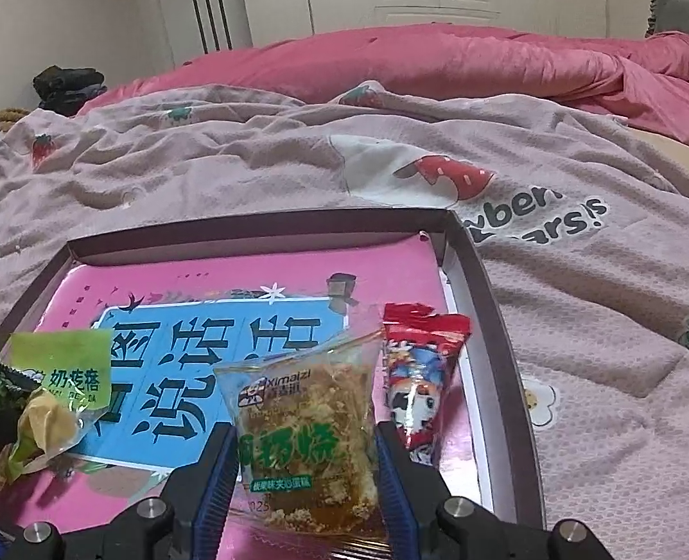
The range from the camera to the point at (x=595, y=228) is 23.5cm.
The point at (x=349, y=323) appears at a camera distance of 21.6cm.
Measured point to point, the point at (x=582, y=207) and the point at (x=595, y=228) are 2.0cm apart.
